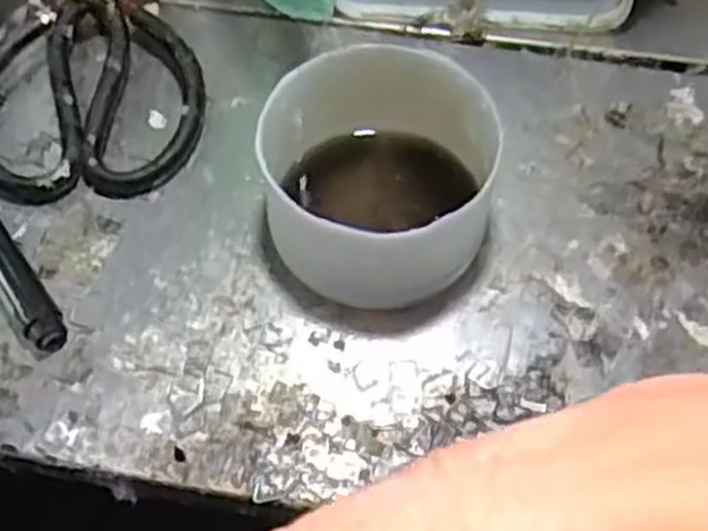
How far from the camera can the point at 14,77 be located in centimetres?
43.1

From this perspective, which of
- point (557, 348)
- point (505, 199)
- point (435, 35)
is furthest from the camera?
point (435, 35)

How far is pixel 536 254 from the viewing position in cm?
38.4

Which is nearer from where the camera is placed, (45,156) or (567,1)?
(45,156)

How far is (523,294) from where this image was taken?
0.374 meters

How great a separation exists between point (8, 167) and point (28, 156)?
0.035 ft

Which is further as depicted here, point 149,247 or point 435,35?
point 435,35

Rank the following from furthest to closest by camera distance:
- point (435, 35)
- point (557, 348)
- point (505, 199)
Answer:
point (435, 35)
point (505, 199)
point (557, 348)

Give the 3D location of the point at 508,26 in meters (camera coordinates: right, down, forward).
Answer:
(0.078, -0.120, 0.453)

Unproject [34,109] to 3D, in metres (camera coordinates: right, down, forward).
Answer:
(-0.150, -0.073, 0.422)

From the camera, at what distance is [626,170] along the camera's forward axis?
0.405m

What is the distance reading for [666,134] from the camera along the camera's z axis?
414 millimetres

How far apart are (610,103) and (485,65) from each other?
62 mm

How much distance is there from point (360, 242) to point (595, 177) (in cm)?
13.1

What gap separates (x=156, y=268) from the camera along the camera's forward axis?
38.1 centimetres

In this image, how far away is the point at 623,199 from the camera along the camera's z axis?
0.398m

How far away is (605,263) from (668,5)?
162 mm

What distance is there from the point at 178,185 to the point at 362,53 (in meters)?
0.103

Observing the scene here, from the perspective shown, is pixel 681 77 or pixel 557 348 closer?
pixel 557 348

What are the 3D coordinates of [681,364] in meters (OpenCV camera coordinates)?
(0.129, 0.039, 0.358)

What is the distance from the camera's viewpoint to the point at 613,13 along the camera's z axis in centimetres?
43.5

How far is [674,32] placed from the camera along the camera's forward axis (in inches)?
17.77

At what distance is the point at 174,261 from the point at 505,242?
0.142 meters
